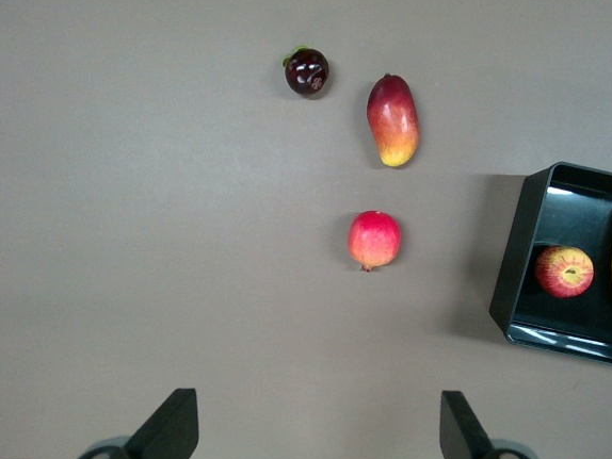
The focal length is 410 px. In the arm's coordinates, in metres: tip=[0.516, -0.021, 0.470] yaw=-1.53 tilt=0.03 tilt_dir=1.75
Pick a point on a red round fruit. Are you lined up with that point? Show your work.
Red round fruit: pixel (375, 230)
Spot straight below the gripper: (347, 267)
Offset right in the image: about 0.041 m
Offset up in the image: about 0.059 m
Image right, in the arm's axes = (cos(yaw), sin(yaw)) = (cos(-1.53), sin(-1.53)) = (0.041, -0.999)
Image up, in the arm's axes = (-sin(yaw), cos(yaw)) = (0.999, 0.041)
Move = offset right * image right + offset up * image up = 0.041 * (0.041, -0.999) + 0.059 * (0.999, 0.041) = (0.061, -0.039) m
Goal = tip + move = (0.516, -0.021) + (0.061, -0.039) = (0.577, -0.060) m
Length of the move = sqrt(0.061^2 + (-0.039)^2) = 0.072 m
Lined up (within 0.02 m)? 0.072 >= 0.02, so no
